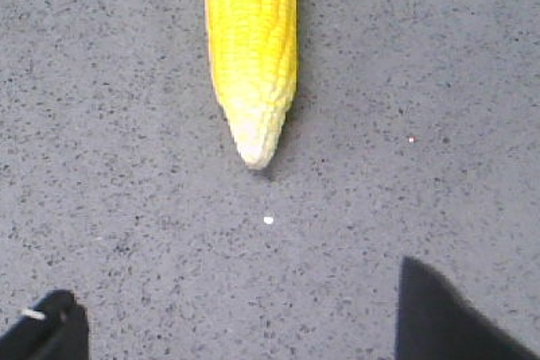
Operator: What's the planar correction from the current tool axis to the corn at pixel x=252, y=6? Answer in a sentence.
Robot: The sideways and vertical offset from the gripper's axis to the corn at pixel x=252, y=6 is 0.4 cm right and 2.4 cm up.
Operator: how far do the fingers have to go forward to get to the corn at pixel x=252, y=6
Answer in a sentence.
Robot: In the pointing direction, the distance still to close between the jaws and the corn at pixel x=252, y=6 is 23.0 cm.
